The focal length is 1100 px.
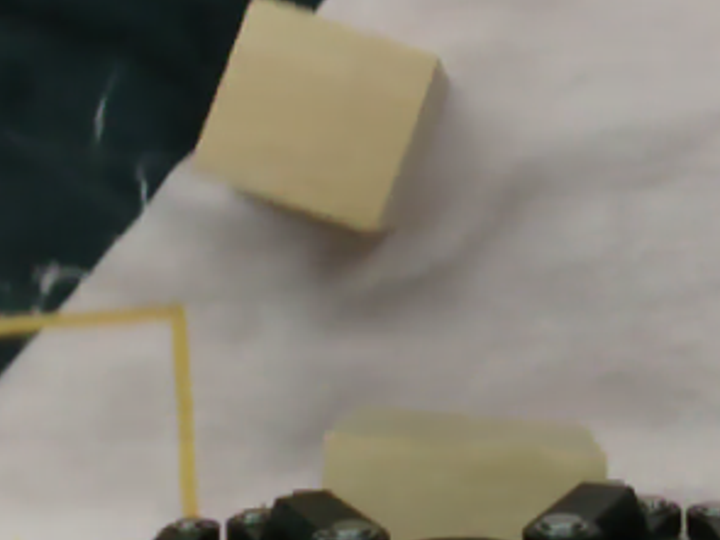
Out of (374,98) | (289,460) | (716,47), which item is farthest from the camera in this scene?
(289,460)

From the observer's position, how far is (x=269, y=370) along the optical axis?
15.63 inches

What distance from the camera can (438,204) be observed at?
0.39 metres

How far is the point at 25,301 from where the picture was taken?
0.41 meters

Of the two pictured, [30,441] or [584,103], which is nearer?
[584,103]

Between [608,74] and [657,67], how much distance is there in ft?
0.06

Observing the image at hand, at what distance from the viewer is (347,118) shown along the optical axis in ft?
1.09

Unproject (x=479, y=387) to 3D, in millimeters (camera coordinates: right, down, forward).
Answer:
(42, 41, 387)

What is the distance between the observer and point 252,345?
39.8 centimetres

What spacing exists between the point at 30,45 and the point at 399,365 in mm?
174

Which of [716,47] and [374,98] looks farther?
[716,47]

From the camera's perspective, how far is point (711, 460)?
375 mm

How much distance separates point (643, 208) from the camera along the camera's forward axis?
0.38m

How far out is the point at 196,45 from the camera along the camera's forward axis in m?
0.40

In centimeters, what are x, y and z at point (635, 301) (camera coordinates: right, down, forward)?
(9.6, 1.1, 37.9)

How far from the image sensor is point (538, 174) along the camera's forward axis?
382mm

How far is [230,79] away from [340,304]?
9.4 cm

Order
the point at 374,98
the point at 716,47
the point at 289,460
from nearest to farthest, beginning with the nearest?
the point at 374,98 < the point at 716,47 < the point at 289,460

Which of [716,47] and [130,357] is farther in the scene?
[130,357]

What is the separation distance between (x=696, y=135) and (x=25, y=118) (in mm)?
238

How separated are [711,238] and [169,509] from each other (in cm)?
21.2

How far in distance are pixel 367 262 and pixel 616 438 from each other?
10.6cm

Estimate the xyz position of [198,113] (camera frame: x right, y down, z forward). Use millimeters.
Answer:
(-57, -56, 398)
